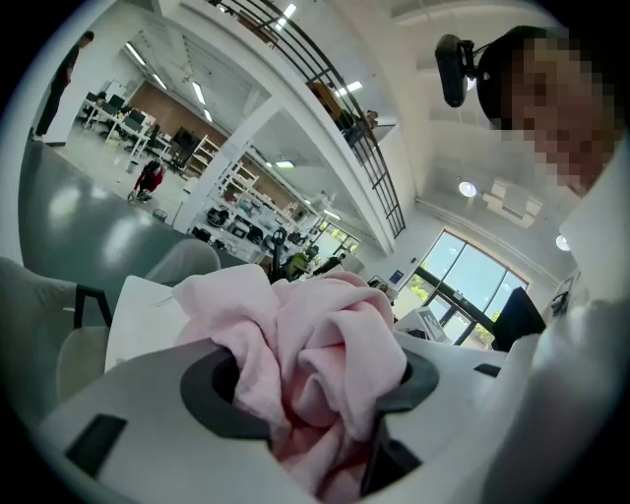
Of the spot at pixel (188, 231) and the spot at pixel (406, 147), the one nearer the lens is the spot at pixel (188, 231).
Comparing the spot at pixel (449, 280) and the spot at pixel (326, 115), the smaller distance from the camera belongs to the spot at pixel (326, 115).
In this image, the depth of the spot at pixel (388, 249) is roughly 16.6 feet.
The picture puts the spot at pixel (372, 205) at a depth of 11.3 feet.
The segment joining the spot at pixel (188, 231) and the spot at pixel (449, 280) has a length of 22.3 feet.
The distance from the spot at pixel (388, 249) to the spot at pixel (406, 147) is 11.2 feet.
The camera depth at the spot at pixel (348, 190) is 9.6 feet.
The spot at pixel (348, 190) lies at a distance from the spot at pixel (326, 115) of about 4.9 feet.
